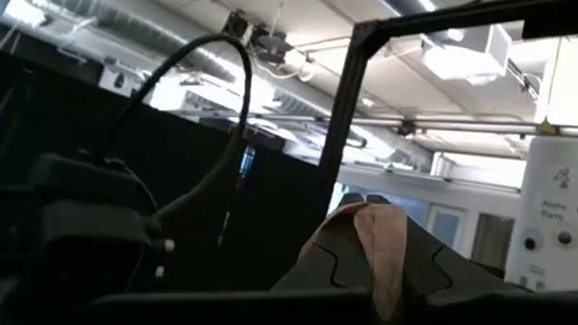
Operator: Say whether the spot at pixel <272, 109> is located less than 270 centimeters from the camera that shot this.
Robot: Nope.
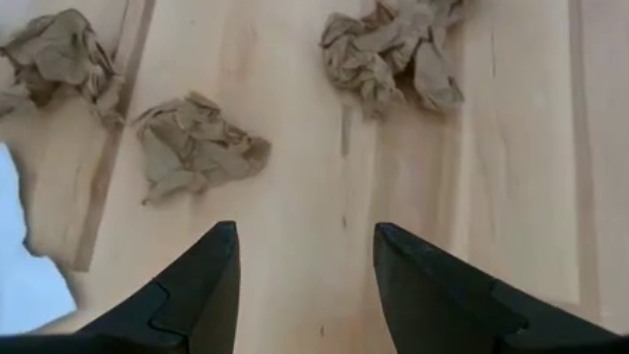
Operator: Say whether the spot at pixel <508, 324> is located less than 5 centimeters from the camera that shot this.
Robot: Nope.
